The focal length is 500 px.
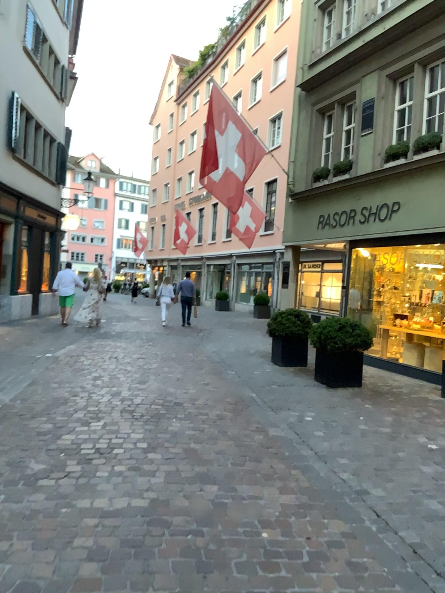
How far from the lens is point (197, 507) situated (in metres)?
2.90

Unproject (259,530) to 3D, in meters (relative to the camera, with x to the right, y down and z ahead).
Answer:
(0.21, 1.32, 2.71)

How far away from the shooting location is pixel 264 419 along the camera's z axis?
16.0ft

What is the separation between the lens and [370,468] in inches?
151

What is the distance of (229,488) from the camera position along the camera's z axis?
10.5ft

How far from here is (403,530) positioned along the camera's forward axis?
2865mm

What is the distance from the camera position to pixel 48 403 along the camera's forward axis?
4.95 meters

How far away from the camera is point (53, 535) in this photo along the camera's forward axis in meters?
2.46

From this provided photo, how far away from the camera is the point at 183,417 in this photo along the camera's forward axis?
4.73 metres

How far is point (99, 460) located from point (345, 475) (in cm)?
180

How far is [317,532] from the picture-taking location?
9.03 ft

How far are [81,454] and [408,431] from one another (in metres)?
3.06

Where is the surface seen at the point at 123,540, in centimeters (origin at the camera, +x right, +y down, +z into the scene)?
(-49, 124, 246)

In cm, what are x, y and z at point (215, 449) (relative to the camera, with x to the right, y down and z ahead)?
(-5, 126, 392)
